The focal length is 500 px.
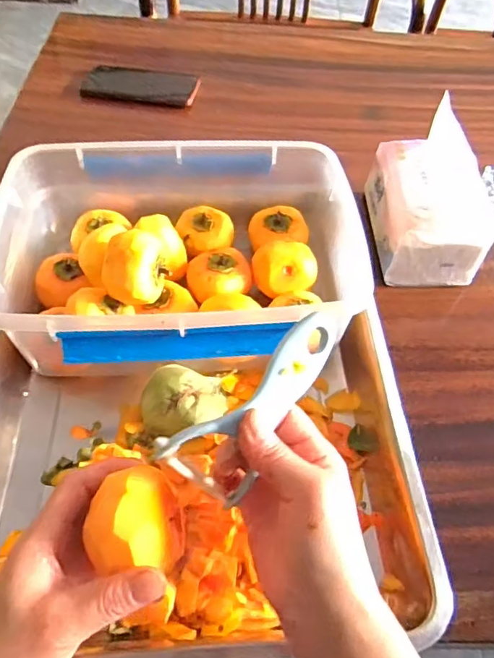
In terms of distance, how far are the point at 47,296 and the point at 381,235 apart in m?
0.346

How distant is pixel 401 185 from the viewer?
1.707ft

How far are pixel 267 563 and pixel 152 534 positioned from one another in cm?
6.2

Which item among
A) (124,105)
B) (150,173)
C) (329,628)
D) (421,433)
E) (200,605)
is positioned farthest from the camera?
(124,105)

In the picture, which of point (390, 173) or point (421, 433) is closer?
point (421, 433)

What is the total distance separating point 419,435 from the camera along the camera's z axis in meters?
0.447

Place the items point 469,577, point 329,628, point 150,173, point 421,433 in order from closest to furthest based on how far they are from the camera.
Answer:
1. point 329,628
2. point 469,577
3. point 421,433
4. point 150,173

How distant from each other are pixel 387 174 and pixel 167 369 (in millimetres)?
324

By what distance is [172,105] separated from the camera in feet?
2.391

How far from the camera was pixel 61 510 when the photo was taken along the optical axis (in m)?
0.267

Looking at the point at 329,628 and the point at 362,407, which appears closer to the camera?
the point at 329,628

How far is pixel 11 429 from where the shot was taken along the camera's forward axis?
420 mm

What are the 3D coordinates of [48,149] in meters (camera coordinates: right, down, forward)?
(-0.185, -0.167, 0.476)

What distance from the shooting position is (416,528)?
0.354m

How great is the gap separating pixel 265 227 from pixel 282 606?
36.6cm

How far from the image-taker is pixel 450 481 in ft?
1.390

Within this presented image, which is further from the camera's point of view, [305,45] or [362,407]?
[305,45]

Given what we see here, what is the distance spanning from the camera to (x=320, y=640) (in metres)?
0.244

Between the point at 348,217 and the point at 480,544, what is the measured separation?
0.971ft

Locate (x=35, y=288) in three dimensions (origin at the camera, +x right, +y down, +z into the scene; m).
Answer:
(-0.196, -0.038, 0.471)

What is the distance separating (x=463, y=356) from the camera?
499 millimetres

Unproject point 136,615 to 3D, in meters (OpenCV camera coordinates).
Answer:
(-0.074, 0.193, 0.336)

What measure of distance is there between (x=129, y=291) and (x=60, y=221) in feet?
0.629
